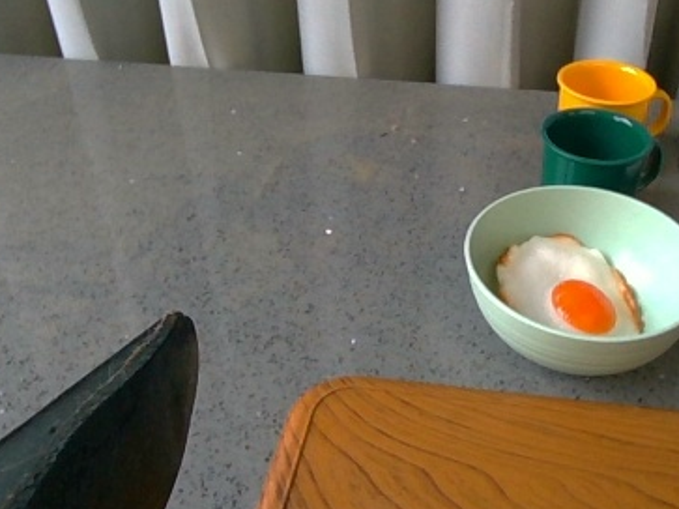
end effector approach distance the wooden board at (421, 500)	0.135 m
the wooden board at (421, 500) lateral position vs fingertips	0.010 m to the left
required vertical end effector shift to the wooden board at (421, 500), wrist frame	0.213 m down
